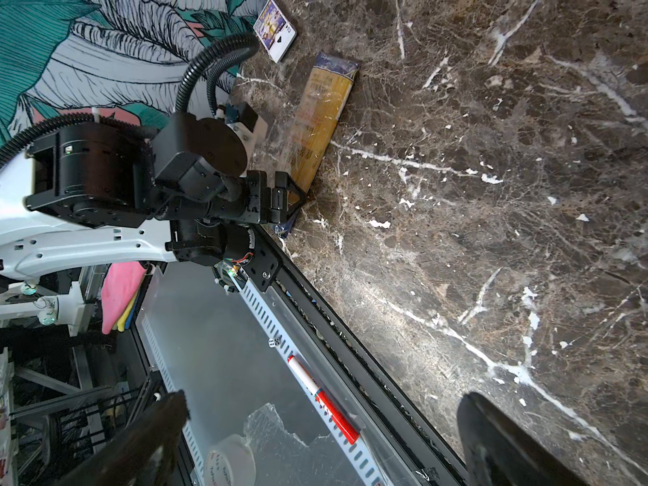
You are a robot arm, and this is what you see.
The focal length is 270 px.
Question: How far does the camera sit from the surface at (427, 35)?
Answer: 35.6 cm

Question: How far does the camera sit from the surface at (581, 35)?
Answer: 26.8 cm

Question: How far does the camera sit from the surface at (16, 96)?
Answer: 44.7 cm

Question: How far does the camera sit from the surface at (114, 216)?
Answer: 24.5 cm

Question: How far does the camera sit from the surface at (1, 448)?
Answer: 152.2 cm

Question: How far does the camera sit from the surface at (577, 22)?
Answer: 27.1 cm

